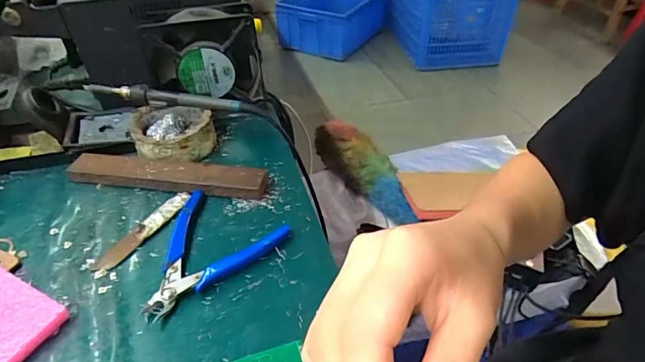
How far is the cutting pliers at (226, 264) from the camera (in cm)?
37.3
